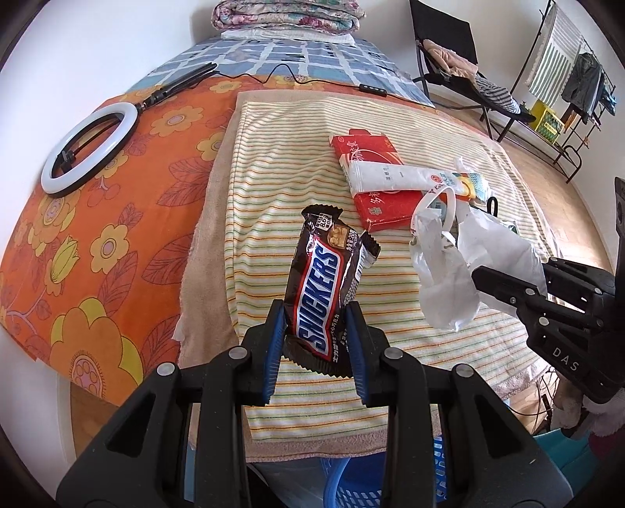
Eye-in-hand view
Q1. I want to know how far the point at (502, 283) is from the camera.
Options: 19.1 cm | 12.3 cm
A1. 12.3 cm

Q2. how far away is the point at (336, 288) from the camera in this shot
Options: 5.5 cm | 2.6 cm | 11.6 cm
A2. 11.6 cm

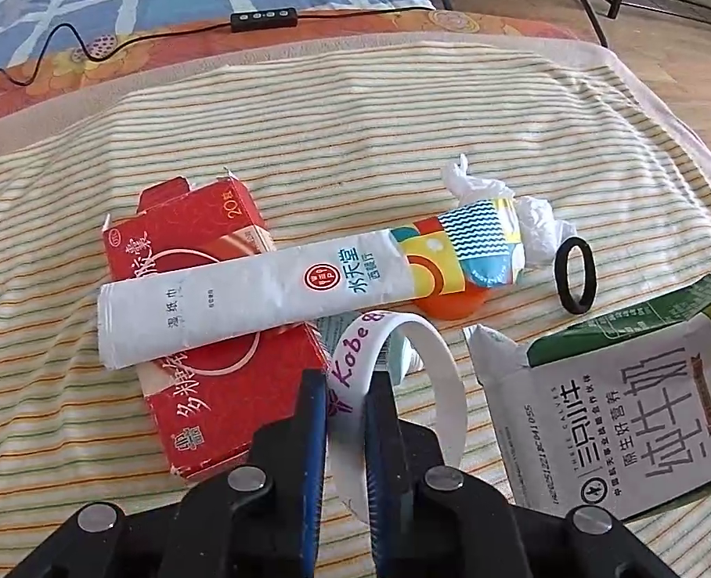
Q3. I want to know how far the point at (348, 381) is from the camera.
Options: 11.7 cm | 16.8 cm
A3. 11.7 cm

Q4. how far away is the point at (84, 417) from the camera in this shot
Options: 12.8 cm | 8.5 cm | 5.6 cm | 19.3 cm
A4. 19.3 cm

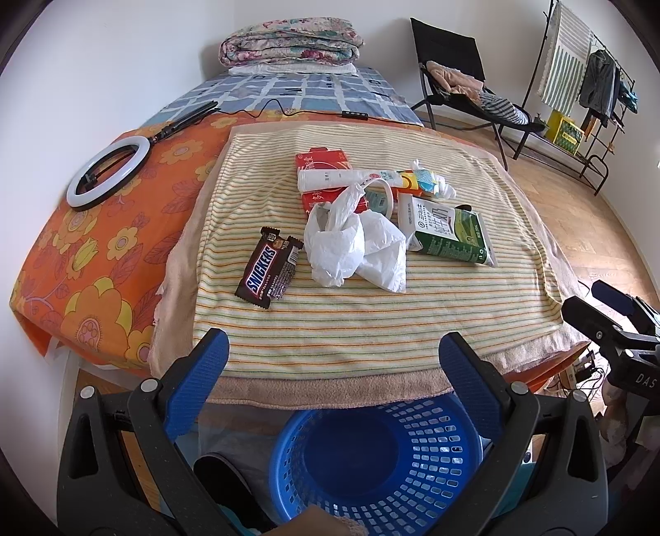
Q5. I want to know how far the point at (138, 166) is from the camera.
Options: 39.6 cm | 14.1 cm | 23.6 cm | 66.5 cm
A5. 39.6 cm

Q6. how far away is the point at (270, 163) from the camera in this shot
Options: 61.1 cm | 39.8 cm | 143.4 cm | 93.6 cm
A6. 39.8 cm

